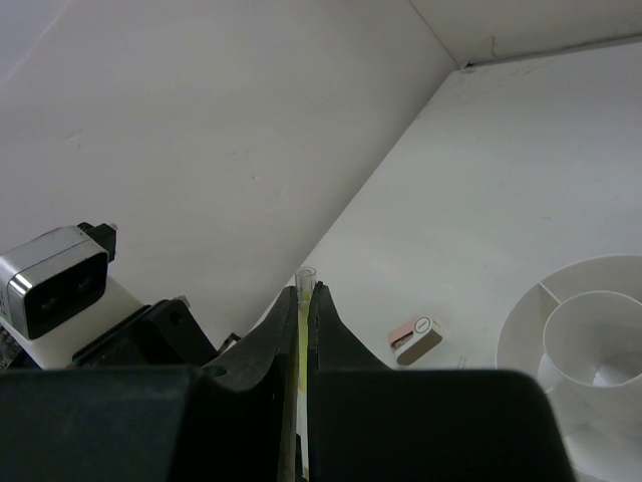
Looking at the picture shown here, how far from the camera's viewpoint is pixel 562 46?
1.969 ft

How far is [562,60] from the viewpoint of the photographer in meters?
0.573

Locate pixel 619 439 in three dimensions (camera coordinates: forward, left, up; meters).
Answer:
(0.280, -0.211, -0.139)

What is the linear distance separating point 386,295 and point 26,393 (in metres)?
0.541

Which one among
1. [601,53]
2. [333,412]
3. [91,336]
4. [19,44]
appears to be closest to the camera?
[333,412]

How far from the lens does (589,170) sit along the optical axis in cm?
43.9

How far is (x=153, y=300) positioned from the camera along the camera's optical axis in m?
0.724

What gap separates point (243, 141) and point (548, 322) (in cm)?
58.7

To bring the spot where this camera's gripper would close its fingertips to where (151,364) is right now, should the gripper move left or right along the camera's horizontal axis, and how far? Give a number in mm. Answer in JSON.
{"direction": "left", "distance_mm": 85}

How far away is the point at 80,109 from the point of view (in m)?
0.610

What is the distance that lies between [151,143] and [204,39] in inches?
7.49

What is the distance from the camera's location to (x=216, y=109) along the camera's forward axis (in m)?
0.681

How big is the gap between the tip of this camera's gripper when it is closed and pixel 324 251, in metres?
0.594

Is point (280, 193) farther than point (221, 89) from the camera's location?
Yes

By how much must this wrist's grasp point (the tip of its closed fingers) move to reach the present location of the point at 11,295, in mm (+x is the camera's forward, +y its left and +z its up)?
(17, 127, -3)

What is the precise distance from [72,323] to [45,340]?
13 millimetres

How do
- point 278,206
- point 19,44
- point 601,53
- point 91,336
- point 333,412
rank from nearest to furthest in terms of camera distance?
point 333,412
point 91,336
point 601,53
point 19,44
point 278,206

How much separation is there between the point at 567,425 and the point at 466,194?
0.344 meters

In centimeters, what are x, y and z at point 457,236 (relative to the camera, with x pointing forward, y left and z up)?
(52.5, -17.9, 1.0)

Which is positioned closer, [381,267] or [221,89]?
[381,267]

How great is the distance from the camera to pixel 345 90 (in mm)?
753

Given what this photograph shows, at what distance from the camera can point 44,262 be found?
173 mm

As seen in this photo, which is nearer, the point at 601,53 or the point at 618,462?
the point at 618,462

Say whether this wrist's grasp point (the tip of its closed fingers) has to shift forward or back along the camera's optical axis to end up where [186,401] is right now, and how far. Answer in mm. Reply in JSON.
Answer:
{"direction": "back", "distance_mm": 116}

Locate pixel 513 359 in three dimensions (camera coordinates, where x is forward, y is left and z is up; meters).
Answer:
(0.302, -0.146, -0.089)

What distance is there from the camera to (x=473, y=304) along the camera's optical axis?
0.448m

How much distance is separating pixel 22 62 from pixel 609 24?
0.822 meters
